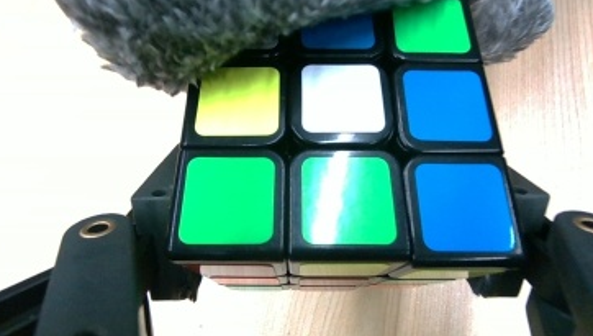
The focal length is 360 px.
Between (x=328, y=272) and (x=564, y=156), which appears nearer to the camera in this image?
(x=328, y=272)

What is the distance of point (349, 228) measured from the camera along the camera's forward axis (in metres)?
0.066

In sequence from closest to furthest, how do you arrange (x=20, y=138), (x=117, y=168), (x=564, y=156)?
1. (x=564, y=156)
2. (x=117, y=168)
3. (x=20, y=138)

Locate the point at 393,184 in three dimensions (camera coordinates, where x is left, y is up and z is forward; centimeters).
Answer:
(-1.9, -0.3, 7.0)

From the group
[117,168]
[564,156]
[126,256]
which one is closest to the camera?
[126,256]

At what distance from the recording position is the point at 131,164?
21.5 centimetres

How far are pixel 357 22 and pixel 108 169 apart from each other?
19.0 cm

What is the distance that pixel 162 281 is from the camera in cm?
8.1

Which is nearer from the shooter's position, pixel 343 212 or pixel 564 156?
pixel 343 212

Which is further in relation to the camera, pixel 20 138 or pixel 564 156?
pixel 20 138

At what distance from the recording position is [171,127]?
0.219 meters

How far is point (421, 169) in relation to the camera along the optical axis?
7.1cm

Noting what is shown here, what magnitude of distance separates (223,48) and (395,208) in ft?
0.156

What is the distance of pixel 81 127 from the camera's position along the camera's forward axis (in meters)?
0.240

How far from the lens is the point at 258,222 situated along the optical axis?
2.66 inches

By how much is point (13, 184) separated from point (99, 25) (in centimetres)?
22.9

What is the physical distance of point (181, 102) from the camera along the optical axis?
0.740 ft

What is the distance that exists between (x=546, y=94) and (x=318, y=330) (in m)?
0.152

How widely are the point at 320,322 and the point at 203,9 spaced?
0.425 ft

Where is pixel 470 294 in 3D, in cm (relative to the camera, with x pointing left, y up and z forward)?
(-7.0, -5.1, 14.2)

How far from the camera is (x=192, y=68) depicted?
2.98 inches

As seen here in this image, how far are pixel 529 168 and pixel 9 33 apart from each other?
16.17 inches

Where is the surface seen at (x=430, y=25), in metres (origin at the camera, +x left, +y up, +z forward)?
(-0.031, 0.034, 0.083)
